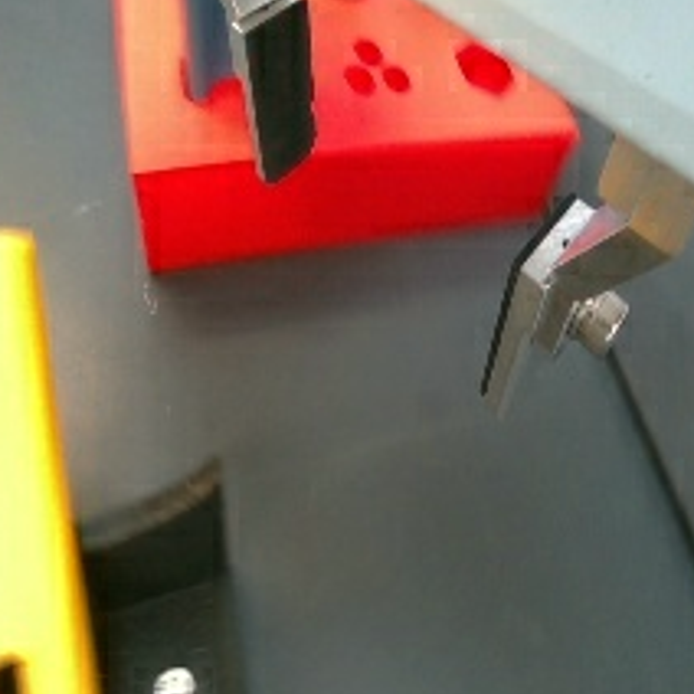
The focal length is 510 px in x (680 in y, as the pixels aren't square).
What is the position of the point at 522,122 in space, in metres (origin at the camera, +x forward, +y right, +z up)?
(0.268, 0.093, 0.089)

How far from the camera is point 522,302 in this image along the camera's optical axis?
116 millimetres

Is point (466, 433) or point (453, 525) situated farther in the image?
point (466, 433)

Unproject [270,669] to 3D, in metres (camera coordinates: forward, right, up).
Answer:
(0.187, -0.028, -0.089)

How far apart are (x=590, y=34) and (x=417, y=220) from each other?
221mm

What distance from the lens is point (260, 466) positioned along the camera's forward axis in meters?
0.219

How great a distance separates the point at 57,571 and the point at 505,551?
171mm

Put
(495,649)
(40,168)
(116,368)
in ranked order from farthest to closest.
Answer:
(40,168), (116,368), (495,649)

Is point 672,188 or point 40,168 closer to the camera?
point 672,188

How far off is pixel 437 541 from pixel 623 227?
148mm

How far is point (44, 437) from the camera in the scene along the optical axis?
125mm

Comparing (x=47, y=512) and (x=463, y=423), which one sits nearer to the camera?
(x=47, y=512)

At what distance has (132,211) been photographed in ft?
0.868

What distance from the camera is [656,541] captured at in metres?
0.235

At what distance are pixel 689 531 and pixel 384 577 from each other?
15.3cm

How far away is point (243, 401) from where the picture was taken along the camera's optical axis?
0.230 metres

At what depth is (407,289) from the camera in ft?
0.896

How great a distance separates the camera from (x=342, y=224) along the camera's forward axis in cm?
26.8

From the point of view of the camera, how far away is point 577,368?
0.270 m

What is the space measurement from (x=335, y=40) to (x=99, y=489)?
0.200 metres

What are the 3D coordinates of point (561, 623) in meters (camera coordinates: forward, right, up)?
(0.211, 0.091, -0.088)

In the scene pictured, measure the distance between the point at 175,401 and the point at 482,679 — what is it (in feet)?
0.505

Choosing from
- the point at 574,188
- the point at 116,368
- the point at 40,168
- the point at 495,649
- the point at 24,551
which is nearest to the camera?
the point at 24,551
